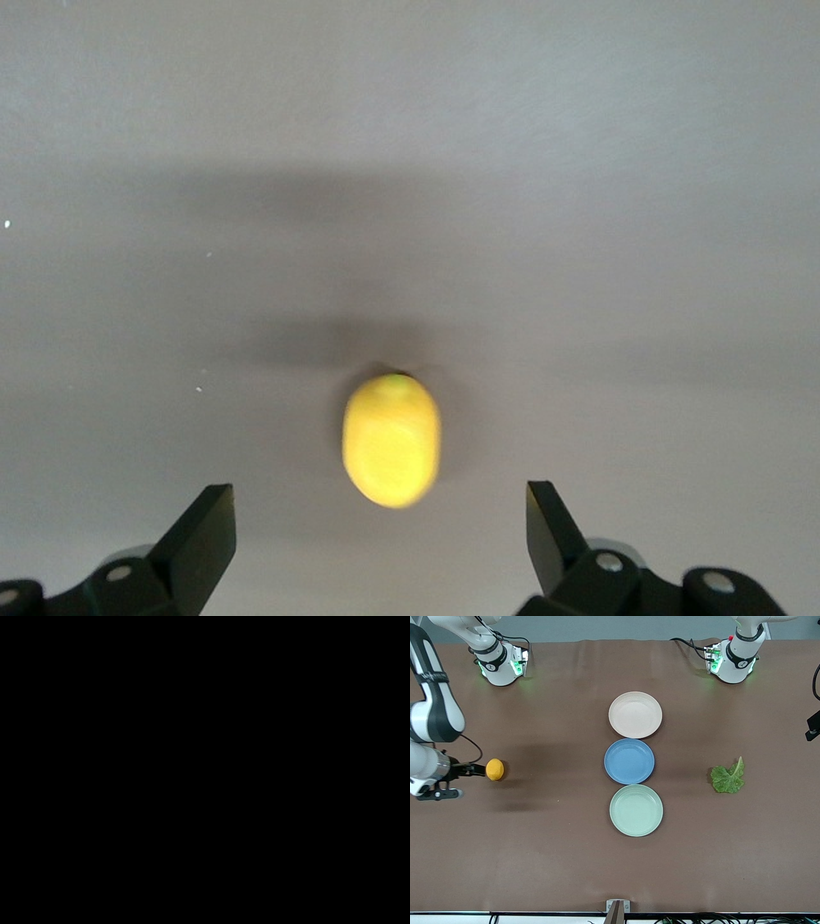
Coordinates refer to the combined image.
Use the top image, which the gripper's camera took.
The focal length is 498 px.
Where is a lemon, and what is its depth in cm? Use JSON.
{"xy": [392, 439], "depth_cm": 28.8}
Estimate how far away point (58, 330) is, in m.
0.339
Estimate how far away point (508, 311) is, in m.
0.321
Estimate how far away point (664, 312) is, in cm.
31.7
